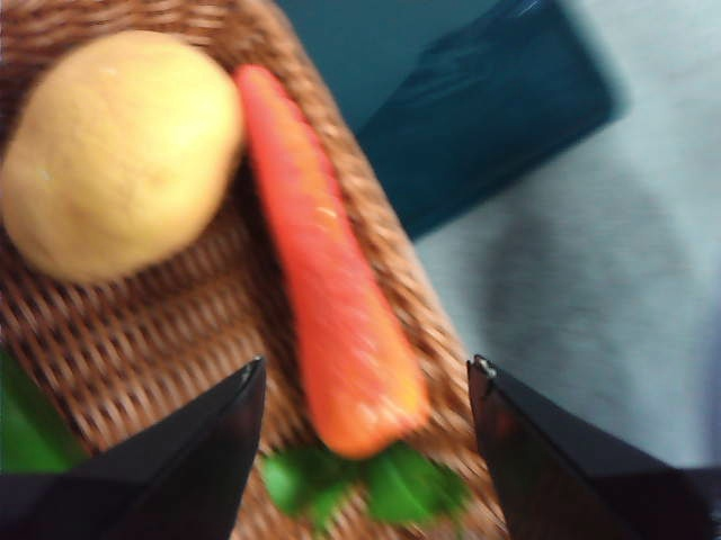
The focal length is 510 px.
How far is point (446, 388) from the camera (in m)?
0.199
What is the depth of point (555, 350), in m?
0.295
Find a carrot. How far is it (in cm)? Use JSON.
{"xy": [334, 305], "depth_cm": 18.4}
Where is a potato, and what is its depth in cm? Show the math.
Pixel: (118, 153)
Edge pixels: (70, 282), (170, 35)
Size in pixels = √((170 − 70)² + (282 − 35)²) = 266 px
Actual size ≈ 9.2 cm
Distance = focal length × actual size ÷ size in pixels = 510 × 9.2 ÷ 266 = 17.6 cm
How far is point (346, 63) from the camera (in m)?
0.280
